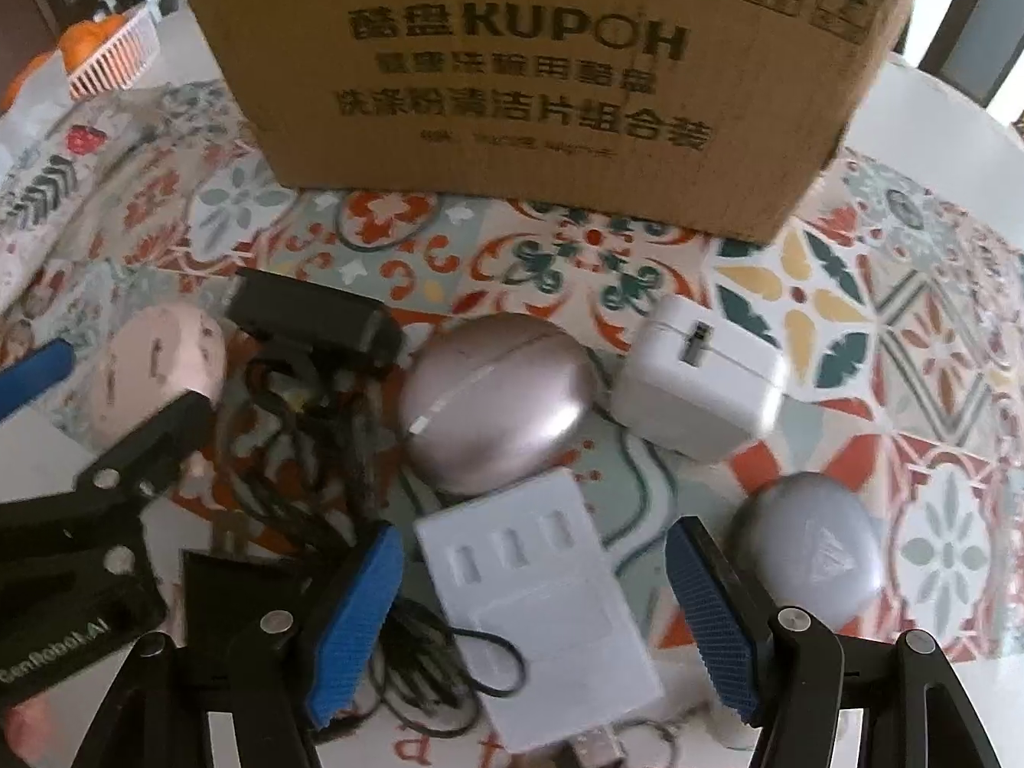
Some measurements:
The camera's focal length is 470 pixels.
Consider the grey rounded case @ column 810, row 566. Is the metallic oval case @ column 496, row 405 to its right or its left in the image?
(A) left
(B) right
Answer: (A) left
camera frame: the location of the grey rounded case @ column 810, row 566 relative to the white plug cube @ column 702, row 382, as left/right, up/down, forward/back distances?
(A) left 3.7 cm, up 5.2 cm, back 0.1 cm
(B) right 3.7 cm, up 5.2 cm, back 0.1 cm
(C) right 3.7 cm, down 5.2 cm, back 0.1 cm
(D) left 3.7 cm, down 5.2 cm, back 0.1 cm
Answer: (C) right 3.7 cm, down 5.2 cm, back 0.1 cm
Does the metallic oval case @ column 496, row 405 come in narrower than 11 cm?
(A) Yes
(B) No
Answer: (A) Yes
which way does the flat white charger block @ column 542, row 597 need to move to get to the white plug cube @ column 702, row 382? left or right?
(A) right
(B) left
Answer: (A) right
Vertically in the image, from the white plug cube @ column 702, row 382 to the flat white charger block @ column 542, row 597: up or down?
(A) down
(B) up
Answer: (A) down
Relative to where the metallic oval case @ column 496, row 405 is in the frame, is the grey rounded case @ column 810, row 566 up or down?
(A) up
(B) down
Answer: (B) down
